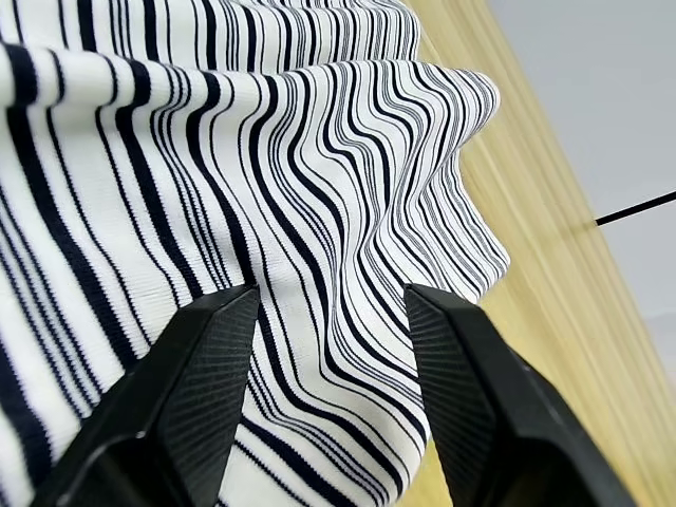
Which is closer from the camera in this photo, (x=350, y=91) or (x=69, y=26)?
(x=69, y=26)

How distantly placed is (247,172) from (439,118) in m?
0.136

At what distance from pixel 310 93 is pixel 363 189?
45 mm

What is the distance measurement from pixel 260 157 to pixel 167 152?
0.031 m

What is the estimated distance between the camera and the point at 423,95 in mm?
190

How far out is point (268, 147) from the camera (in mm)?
121

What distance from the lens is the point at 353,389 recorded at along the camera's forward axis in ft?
0.376

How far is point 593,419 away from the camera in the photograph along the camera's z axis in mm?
265

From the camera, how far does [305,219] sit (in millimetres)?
119

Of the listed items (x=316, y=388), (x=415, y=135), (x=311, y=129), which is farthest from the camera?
(x=415, y=135)

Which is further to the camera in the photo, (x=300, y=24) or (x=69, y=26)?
(x=300, y=24)

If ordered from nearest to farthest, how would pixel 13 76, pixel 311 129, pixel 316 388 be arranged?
pixel 13 76
pixel 316 388
pixel 311 129

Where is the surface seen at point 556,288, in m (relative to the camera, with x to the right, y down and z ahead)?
(0.211, 0.014, 0.306)

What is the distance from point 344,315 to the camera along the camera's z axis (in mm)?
122

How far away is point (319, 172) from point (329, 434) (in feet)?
0.322

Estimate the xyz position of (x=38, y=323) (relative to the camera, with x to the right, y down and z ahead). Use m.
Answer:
(-0.065, 0.011, 0.070)

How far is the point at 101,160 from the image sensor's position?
8.6 centimetres

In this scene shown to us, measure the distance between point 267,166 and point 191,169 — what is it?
28 mm

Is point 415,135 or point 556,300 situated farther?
point 556,300

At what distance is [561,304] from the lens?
303 millimetres

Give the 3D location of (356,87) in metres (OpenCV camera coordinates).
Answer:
(0.011, -0.094, 0.161)

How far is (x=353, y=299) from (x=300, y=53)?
11.6cm

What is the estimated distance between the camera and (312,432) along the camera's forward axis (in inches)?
4.02
